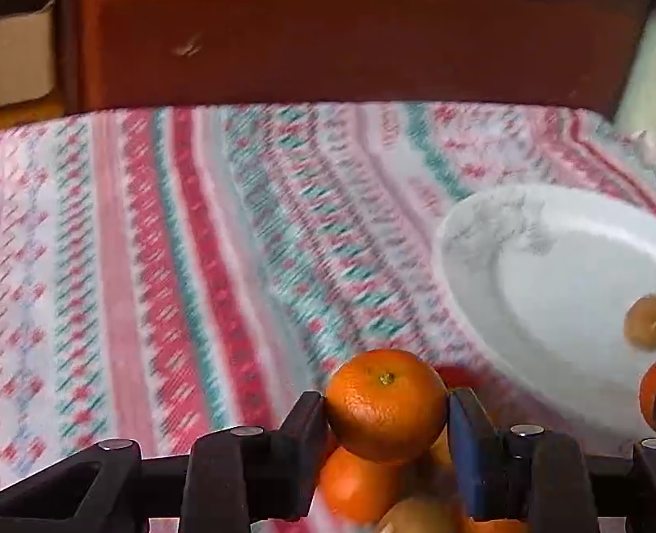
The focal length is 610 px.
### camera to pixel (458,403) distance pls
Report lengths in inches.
5.2 inches

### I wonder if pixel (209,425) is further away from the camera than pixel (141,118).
no

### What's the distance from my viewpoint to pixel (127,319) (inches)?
10.3 inches

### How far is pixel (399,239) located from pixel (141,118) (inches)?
6.8 inches

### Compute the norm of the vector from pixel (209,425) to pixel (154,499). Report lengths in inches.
5.1 inches

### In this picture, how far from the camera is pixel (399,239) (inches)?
12.9 inches

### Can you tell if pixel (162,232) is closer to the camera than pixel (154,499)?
no

